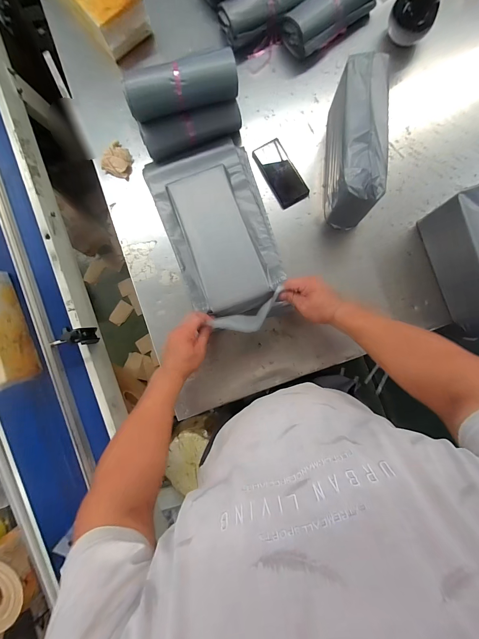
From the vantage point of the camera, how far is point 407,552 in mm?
176

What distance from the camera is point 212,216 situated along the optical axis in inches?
23.78

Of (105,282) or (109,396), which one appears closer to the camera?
(109,396)

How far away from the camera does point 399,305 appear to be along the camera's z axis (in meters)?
0.665

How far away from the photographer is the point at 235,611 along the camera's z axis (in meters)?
0.185

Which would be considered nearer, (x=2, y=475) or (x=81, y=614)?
(x=81, y=614)

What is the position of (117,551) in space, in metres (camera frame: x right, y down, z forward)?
(-0.124, 0.235, 0.287)

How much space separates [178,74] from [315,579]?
2.635ft

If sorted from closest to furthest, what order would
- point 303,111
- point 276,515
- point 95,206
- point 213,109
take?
1. point 276,515
2. point 213,109
3. point 303,111
4. point 95,206

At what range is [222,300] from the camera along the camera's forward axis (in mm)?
588

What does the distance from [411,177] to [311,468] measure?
0.750m

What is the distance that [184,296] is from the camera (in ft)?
2.264

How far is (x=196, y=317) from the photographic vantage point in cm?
56.4

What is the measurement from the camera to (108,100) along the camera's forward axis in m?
0.735

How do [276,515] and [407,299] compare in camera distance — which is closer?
[276,515]

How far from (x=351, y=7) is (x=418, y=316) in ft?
2.574

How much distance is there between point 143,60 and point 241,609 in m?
1.120

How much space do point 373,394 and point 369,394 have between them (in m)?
0.018

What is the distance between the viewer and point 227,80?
0.611 metres

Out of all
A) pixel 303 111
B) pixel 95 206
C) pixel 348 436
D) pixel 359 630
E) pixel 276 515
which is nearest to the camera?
pixel 359 630

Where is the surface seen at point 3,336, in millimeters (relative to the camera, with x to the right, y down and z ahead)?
(-627, 44, 753)

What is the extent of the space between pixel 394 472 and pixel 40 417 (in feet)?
3.406

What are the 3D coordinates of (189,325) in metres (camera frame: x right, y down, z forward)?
(-0.097, 0.011, 0.554)
